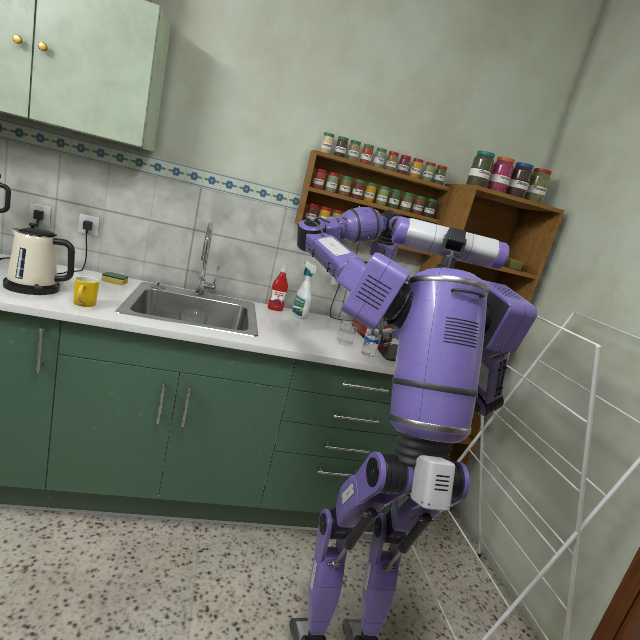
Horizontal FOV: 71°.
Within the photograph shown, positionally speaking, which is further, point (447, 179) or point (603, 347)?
point (447, 179)

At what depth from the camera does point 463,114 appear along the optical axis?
2.165 meters

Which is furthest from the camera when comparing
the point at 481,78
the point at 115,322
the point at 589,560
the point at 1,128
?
the point at 481,78

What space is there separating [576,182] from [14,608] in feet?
9.129

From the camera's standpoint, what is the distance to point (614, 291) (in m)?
1.786

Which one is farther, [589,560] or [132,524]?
[132,524]

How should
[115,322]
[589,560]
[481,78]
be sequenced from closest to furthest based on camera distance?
[115,322] < [589,560] < [481,78]

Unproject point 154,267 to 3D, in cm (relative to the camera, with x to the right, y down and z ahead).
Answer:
(-79.1, -25.1, 213.5)

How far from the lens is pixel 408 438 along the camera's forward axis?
46.43 inches

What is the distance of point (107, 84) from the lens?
5.439 ft

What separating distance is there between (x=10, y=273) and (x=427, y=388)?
149.8 centimetres

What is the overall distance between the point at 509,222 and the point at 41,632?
2584mm

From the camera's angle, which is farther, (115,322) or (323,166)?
(323,166)

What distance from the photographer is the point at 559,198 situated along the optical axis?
2.186 meters

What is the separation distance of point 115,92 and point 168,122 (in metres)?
0.309

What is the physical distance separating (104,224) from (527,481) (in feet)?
7.438

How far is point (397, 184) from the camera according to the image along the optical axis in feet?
7.220

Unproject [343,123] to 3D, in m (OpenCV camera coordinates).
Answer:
(0.110, -0.917, 2.085)

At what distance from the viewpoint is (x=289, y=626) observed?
1625 mm

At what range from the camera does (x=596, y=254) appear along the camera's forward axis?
190.6 centimetres

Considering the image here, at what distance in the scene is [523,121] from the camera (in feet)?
7.296

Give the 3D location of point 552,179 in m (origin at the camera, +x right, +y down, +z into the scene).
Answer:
(1.176, -0.711, 2.260)

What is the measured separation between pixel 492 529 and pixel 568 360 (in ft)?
3.063
